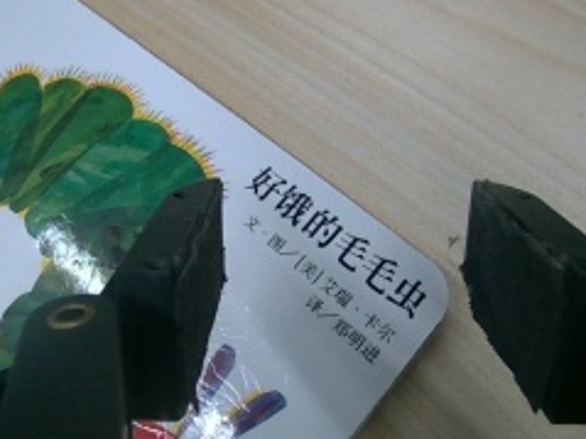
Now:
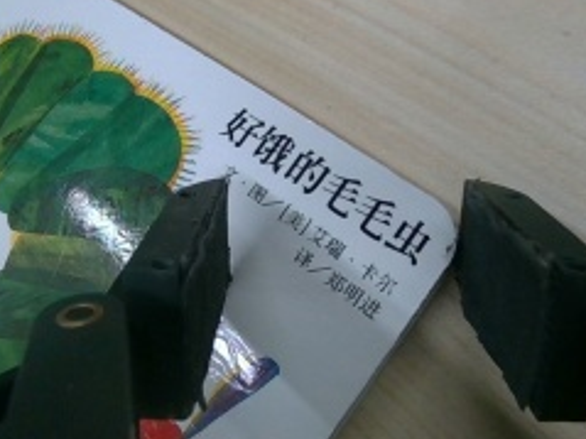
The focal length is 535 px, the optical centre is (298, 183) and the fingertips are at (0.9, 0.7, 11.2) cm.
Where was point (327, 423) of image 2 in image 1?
out of view
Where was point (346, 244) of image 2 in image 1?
[353, 294]
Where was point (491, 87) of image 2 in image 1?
[515, 154]
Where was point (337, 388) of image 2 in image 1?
[337, 423]
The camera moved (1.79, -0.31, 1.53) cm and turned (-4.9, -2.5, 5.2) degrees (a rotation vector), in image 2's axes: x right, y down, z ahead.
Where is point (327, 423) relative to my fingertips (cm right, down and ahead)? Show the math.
Same point in image 1: out of view, so can't triangulate
Estimated depth ≈ 10.6 cm
Right of the camera = (x − centre x) × depth ÷ focal length = (327 − 298) × 10.6 ÷ 535 = 0.6 cm
Down from the camera = (y − centre y) × depth ÷ focal length = (423 − 183) × 10.6 ÷ 535 = 4.8 cm
Offset = (right, down, depth) − fingertips = (0.6, 4.8, 10.6) − (0.9, 0.7, 11.2) = (-0.3, 4.1, -0.6) cm
If I closed now, would that point be between the fingertips? no
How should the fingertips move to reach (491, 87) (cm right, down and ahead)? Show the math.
Same point in image 1: (515, 154)
Lens distortion: small
With the camera's turn undone = (515, 154) rotated by (4.9, 2.5, -5.2) degrees = (539, 86)
Disparity in x = 539 − 491 = 48 px
Pixels from centre = 539 − 298 = 241 px
Depth = (focal length × move right − pixels from centre × move ahead) ÷ disparity = (535 × 1.79 − 241 × 1.53) ÷ 48 = (957.65 − 368.73) ÷ 48 = 588.92 ÷ 48 = 12.3 cm
Right of the camera = (x − centre x) × depth ÷ focal length = (491 − 298) × 12.3 ÷ 535 = 4.4 cm
Down from the camera = (y − centre y) × depth ÷ focal length = (87 − 183) × 12.3 ÷ 535 = -2.2 cm
Offset = (right, down, depth) − fingertips = (4.4, -2.2, 12.3) − (0.9, 0.7, 11.2) = (3.5, -2.9, 1.1) cm
If I closed now, would that point be between the fingertips? no
